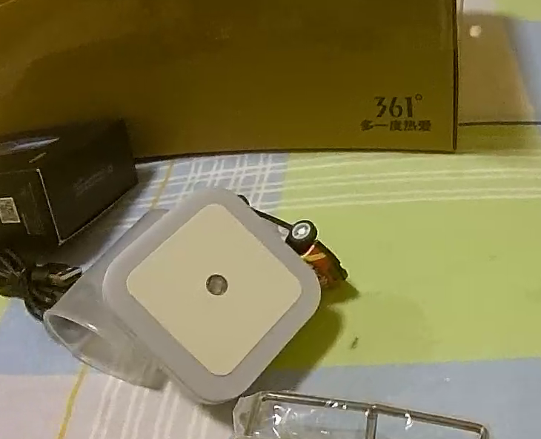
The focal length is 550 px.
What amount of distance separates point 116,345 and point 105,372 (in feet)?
0.075

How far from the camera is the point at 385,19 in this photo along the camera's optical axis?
0.250 metres

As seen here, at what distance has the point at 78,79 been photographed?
31.9 cm

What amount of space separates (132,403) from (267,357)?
6.5cm

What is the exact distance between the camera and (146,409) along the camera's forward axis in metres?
0.208

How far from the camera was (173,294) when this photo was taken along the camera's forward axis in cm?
18.9

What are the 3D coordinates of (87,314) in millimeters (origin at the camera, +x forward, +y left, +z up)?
(212, 74, -35)

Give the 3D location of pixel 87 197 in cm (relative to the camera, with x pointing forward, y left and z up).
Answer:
(30.1, 10.2, 1.6)

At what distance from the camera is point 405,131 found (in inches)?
11.45

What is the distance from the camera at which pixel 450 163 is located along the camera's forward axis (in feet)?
0.942

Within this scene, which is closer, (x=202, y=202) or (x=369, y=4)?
(x=202, y=202)

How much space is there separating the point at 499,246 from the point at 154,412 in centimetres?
16.4

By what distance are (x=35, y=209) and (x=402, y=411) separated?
22.4 centimetres

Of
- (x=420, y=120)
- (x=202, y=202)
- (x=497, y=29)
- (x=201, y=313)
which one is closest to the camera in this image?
(x=201, y=313)

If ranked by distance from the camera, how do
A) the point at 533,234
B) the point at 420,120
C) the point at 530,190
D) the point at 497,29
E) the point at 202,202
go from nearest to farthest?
the point at 202,202 → the point at 533,234 → the point at 530,190 → the point at 420,120 → the point at 497,29

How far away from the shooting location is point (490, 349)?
0.193m

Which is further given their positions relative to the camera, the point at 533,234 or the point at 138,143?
the point at 138,143

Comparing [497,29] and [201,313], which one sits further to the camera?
[497,29]

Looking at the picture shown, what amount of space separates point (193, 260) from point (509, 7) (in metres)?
0.407

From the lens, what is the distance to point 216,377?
181 mm

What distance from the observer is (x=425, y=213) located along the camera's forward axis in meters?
0.260

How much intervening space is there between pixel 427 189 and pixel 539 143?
3.07 inches

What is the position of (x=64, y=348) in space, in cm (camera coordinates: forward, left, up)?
(24.5, 9.8, -5.6)
